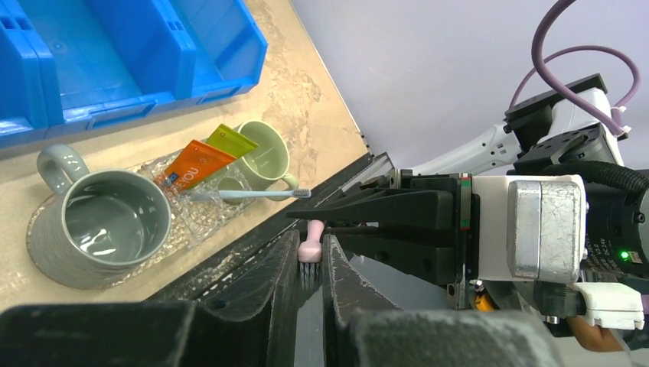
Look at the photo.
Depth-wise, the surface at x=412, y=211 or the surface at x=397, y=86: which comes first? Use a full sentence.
In the comparison between the surface at x=412, y=211 and the surface at x=397, y=86, the closer to the camera is the surface at x=412, y=211.
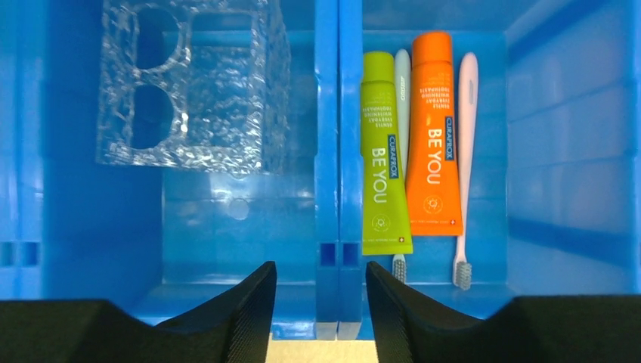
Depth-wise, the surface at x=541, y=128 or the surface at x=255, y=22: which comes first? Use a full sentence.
In the comparison between the surface at x=541, y=128 and the surface at x=255, y=22, the closer to the camera is the surface at x=255, y=22.
